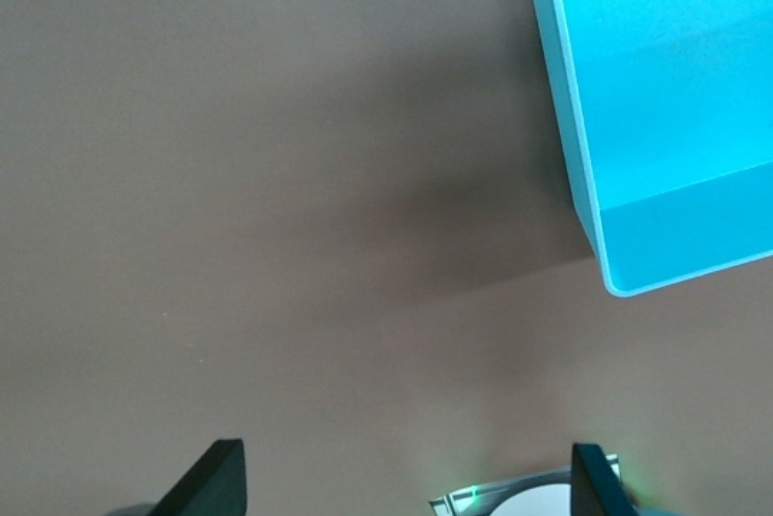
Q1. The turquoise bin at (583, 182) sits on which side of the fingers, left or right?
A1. Right.

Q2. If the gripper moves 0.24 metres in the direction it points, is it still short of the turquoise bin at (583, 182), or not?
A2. No.

